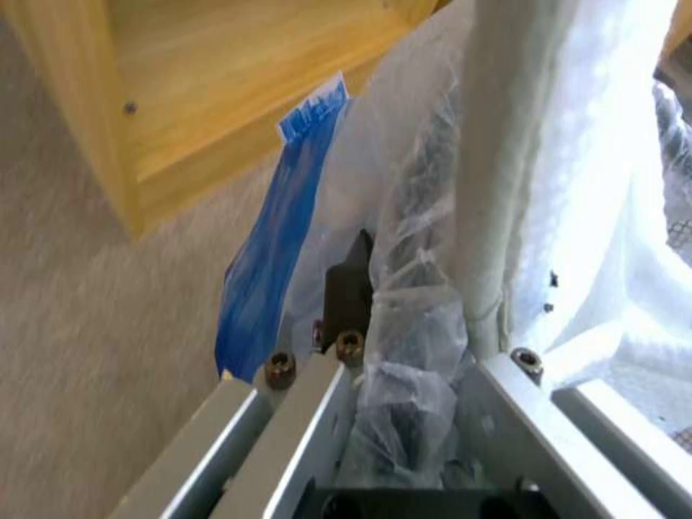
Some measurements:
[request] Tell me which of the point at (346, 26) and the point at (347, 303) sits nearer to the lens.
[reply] The point at (347, 303)
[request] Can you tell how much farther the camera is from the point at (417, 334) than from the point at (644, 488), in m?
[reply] 0.034 m
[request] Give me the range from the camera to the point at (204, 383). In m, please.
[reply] 0.405 m
